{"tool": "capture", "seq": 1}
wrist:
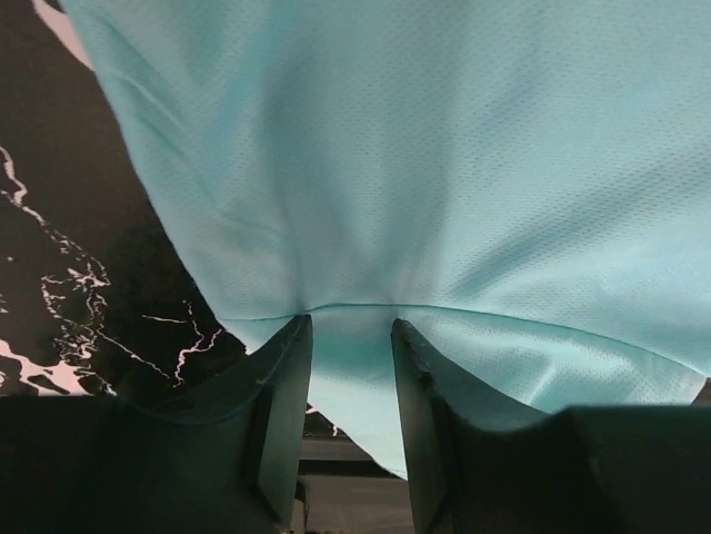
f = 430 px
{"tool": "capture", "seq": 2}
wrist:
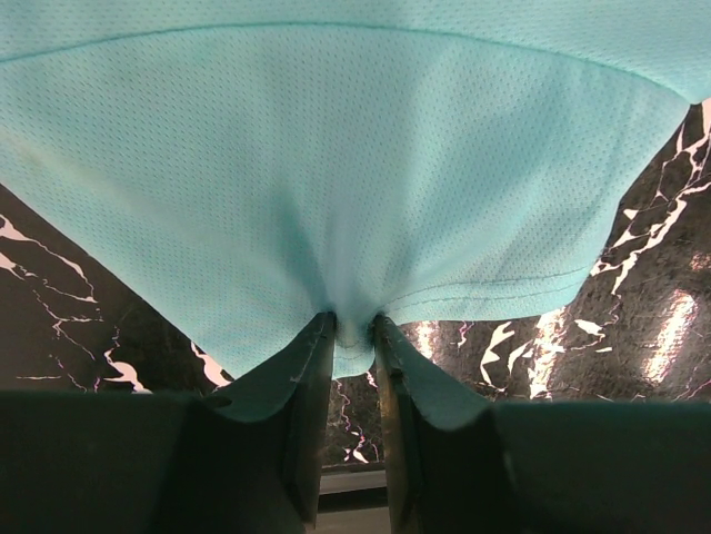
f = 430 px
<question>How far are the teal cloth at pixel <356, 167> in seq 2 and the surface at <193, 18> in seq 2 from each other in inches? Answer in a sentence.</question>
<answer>The estimated distance from the surface at <193, 18> in seq 2 to the teal cloth at pixel <356, 167> in seq 2 is 1.9 in.</answer>
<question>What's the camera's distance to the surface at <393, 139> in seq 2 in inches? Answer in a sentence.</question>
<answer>The estimated depth of the surface at <393, 139> in seq 2 from the camera is 4.3 in.</answer>
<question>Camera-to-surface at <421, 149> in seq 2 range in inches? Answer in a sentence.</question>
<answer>Along the camera's viewing axis, the surface at <421, 149> in seq 2 is 4.4 in out.</answer>
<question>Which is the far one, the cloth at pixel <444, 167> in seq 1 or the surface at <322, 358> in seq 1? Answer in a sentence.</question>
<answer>Comparing the cloth at pixel <444, 167> in seq 1 with the surface at <322, 358> in seq 1, the object at greater depth is the surface at <322, 358> in seq 1.</answer>
